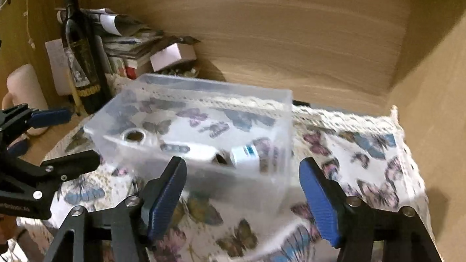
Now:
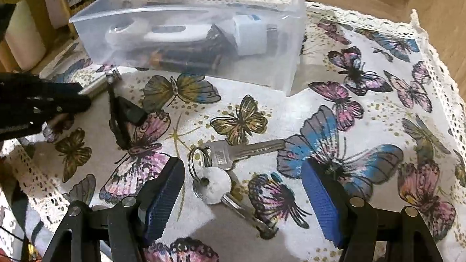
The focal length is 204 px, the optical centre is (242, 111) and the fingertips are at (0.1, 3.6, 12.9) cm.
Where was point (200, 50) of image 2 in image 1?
[204, 176]
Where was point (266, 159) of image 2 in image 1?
out of view
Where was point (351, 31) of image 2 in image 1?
[334, 136]
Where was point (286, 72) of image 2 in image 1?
[273, 200]
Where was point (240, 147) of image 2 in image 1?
[238, 260]
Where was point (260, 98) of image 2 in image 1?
[252, 221]
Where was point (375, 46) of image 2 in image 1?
[354, 150]
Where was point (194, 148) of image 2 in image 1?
[205, 259]
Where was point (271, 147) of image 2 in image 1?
[259, 259]
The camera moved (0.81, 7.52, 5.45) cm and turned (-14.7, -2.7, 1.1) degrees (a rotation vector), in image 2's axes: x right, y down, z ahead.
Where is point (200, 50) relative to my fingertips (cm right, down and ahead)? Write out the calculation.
Match in image 1: (204, 176)
Lens distortion: too large to triangulate
Depth by eye ≈ 16.0 cm
Right of the camera ≈ -3.4 cm
Down from the camera ≈ -5.0 cm
Offset = (right, down, depth) - fingertips = (-3.4, -5.0, 16.0) - (0.1, 3.6, 12.9) = (-3.5, -8.6, 3.1) cm
Is that point where the fingertips would close? no
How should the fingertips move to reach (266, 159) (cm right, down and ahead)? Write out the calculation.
Match in image 1: out of view, so can't triangulate
Depth by eye ≈ 13.2 cm
Right of the camera = (x - centre x) · depth / focal length = (266 - 242) · 13.2 / 204 = 1.6 cm
Down from the camera = (y - centre y) · depth / focal length = (159 - 111) · 13.2 / 204 = 3.1 cm
Offset = (right, down, depth) - fingertips = (1.6, 3.1, 13.2) - (0.1, 3.6, 12.9) = (1.5, -0.5, 0.3) cm
Is that point where the fingertips would close? yes
